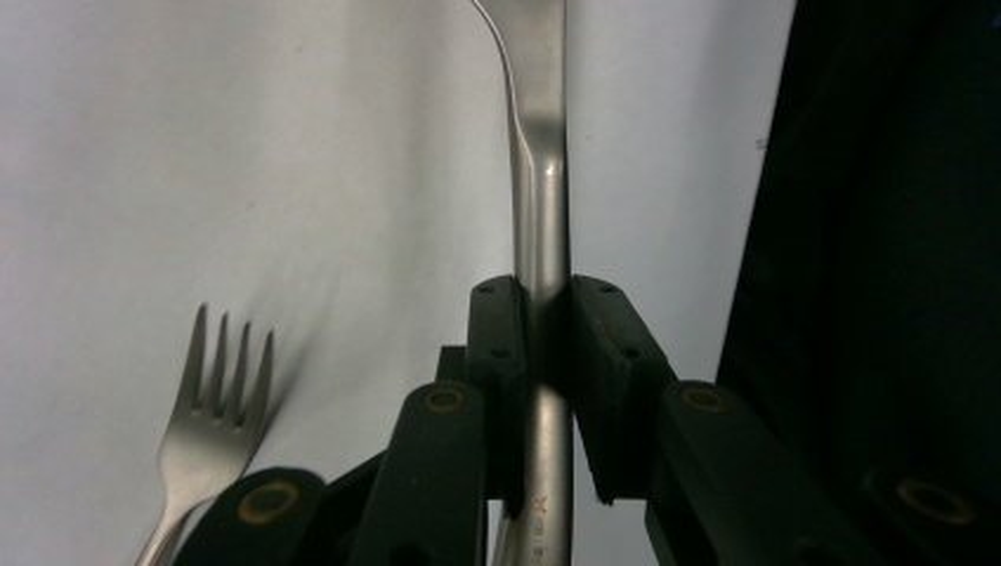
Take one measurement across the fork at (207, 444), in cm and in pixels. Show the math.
True size ≈ 2.4 cm
Edge pixels: (167, 433), (251, 457)
Size in the image = √((251 - 167)² + (457 - 433)²) = 87 px
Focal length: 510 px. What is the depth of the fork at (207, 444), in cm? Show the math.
Distance from the camera = focal length · true size / size in the image = 510 · 2.4 / 87 = 14.1 cm
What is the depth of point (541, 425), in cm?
8.9
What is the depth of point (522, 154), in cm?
8.5
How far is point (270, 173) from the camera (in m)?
0.140
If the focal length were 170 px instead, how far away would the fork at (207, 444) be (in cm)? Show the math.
Distance from the camera = focal length · true size / size in the image = 170 · 2.4 / 87 = 4.7 cm
